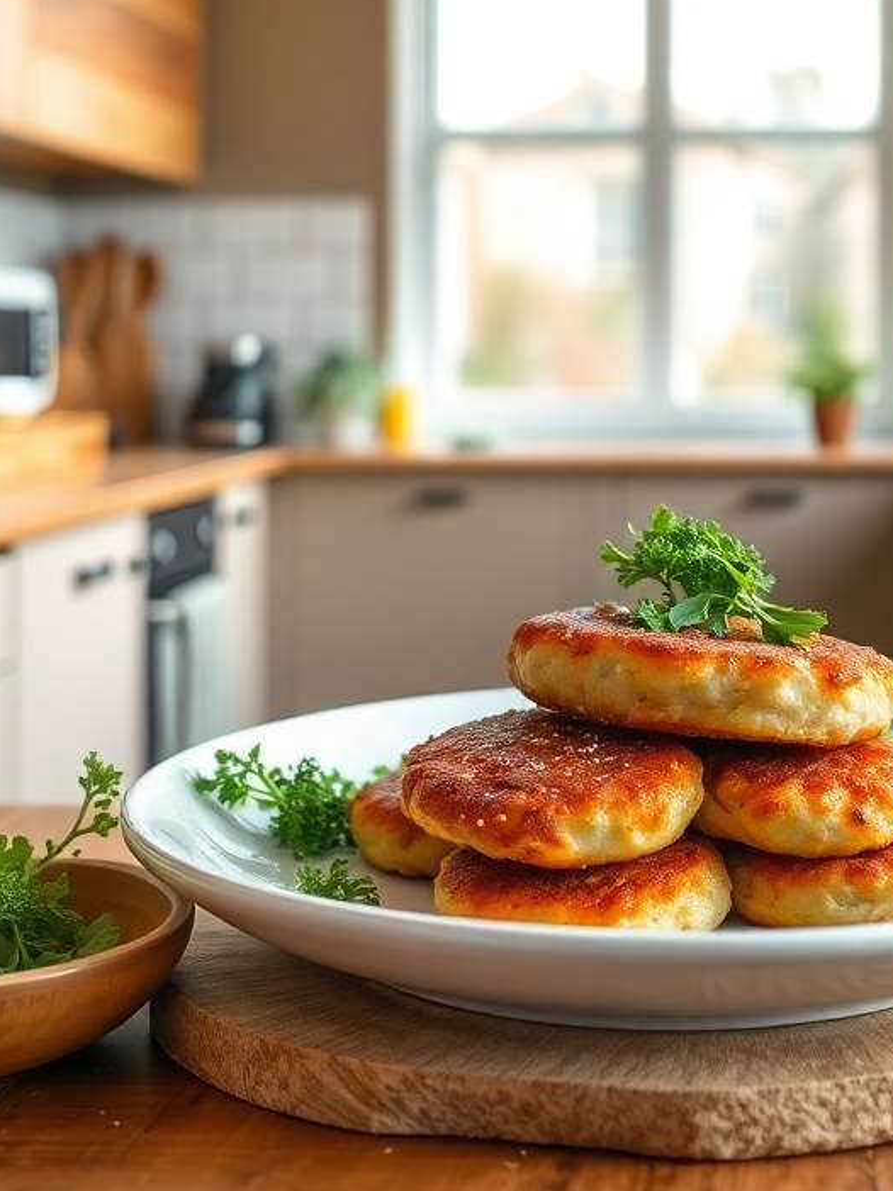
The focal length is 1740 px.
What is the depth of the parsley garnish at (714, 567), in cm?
70.7
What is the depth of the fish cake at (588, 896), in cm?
60.7
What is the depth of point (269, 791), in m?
0.748
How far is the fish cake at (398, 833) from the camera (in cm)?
69.8
